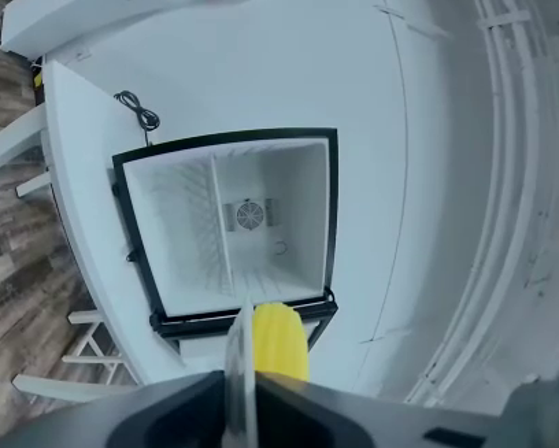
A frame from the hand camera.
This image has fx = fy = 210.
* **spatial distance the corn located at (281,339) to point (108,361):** 107.6cm
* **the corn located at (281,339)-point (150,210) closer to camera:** the corn located at (281,339)
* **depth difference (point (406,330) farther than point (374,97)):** 61.0cm
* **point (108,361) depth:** 61.7cm
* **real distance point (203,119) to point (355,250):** 110.9cm
